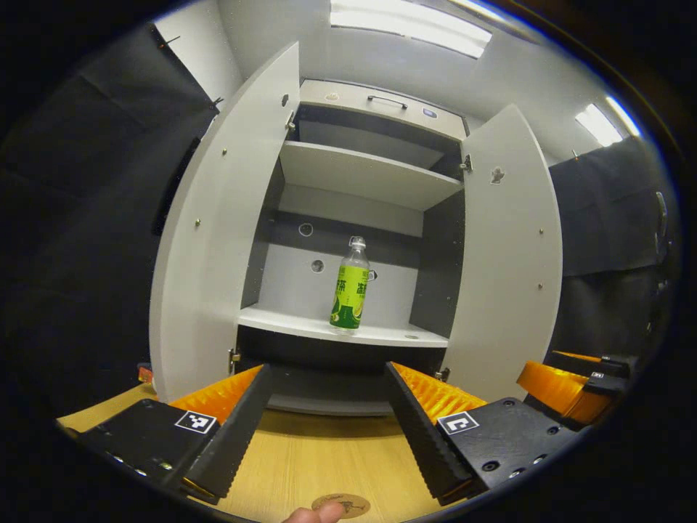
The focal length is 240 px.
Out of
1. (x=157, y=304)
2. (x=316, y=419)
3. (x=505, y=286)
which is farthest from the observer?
(x=316, y=419)

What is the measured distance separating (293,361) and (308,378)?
3.98 inches

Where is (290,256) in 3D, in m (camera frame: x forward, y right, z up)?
(0.672, -0.171, 0.016)

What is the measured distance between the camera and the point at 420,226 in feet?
2.456

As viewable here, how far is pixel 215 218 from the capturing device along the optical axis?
23.1 centimetres

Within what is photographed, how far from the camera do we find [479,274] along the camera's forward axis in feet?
1.373

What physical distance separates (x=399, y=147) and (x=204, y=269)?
2.148 ft

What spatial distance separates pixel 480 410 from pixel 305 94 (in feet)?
2.405

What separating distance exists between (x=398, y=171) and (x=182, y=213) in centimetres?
50.1

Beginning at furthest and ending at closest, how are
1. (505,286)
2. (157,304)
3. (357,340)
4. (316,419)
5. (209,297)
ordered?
(316,419)
(357,340)
(505,286)
(209,297)
(157,304)

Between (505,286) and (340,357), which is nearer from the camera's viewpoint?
(505,286)

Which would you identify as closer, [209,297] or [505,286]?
[209,297]

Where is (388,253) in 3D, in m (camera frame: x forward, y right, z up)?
(0.722, 0.127, 0.030)

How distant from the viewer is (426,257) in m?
0.691

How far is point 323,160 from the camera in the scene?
52.5cm

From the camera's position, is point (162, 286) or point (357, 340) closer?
point (162, 286)

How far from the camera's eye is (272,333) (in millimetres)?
627

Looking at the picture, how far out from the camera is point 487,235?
41.0 centimetres

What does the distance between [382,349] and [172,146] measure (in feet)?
4.189

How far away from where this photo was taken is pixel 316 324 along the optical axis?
49.3cm

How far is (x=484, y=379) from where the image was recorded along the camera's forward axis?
31.2cm

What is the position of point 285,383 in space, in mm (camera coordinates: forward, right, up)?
(499, -154, -351)

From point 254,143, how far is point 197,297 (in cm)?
25.5
